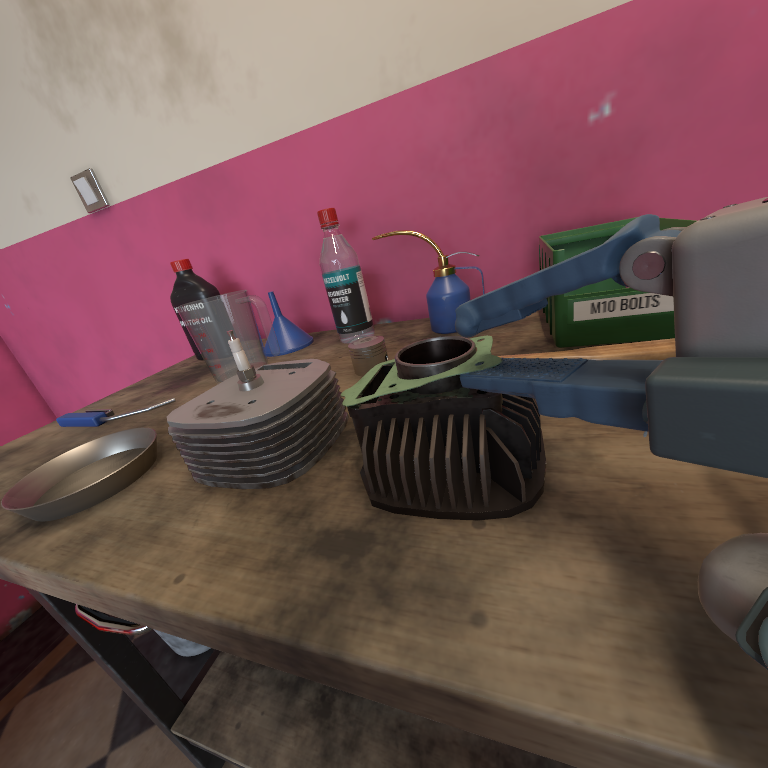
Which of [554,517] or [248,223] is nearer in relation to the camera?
[554,517]

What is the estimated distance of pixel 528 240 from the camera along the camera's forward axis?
624 millimetres

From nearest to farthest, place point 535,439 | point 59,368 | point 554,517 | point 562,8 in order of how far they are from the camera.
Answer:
point 554,517
point 535,439
point 562,8
point 59,368

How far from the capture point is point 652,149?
1.702 feet

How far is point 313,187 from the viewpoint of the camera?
70.2 centimetres

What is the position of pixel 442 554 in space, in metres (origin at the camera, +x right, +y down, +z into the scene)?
(0.036, 0.105, 0.207)

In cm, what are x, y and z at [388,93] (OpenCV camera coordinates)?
(0.8, -51.0, 59.2)

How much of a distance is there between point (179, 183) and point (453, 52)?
0.647 metres

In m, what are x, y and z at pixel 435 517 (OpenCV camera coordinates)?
(0.035, 0.092, 0.232)

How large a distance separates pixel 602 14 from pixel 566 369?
0.627 m

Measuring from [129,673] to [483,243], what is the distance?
3.500 feet

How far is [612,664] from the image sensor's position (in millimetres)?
143

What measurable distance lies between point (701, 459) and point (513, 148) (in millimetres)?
636

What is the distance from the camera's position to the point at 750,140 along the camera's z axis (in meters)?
0.483

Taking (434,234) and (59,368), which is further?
(59,368)

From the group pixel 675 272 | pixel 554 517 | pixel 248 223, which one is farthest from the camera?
pixel 248 223

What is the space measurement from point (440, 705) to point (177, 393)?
2.080 ft

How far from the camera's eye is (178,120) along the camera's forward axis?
0.728 meters

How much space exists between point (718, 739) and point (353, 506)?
0.202m

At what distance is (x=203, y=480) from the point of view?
327mm

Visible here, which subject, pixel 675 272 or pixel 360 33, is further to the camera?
pixel 360 33

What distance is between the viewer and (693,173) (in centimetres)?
51.6

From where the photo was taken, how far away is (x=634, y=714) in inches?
5.04
